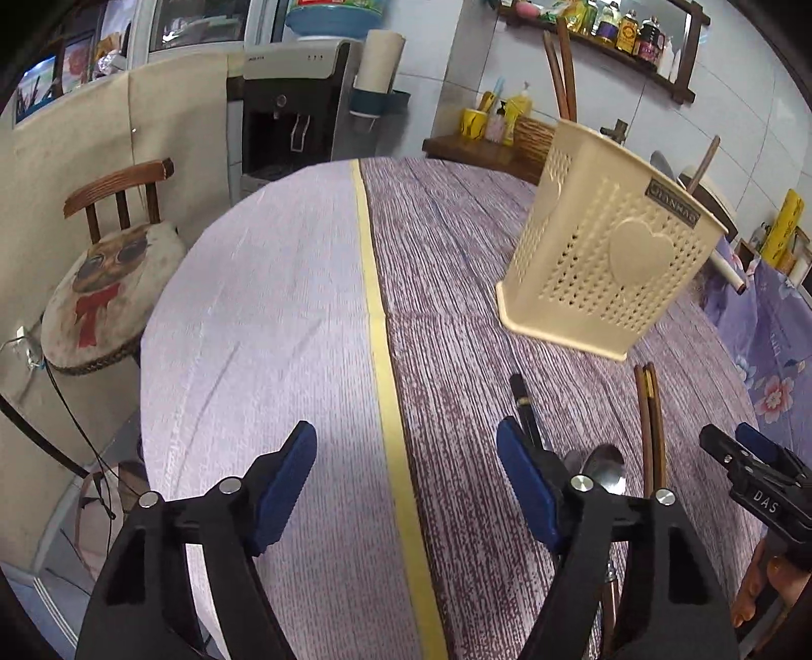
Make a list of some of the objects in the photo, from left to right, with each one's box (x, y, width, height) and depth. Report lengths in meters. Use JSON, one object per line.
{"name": "wooden wall shelf", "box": [422, 134, 122, 51], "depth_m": 0.707}
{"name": "yellow cup", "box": [460, 109, 28, 31], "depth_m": 0.850}
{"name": "beige plastic basket", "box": [496, 120, 230, 240], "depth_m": 0.157}
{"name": "yellow pump bottle", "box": [503, 82, 29, 64], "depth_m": 0.814}
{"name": "wicker basket", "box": [514, 116, 42, 49], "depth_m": 0.653}
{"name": "wooden chopstick", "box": [634, 366, 21, 132], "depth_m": 0.217}
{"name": "wooden chopstick", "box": [644, 362, 23, 130], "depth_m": 0.167}

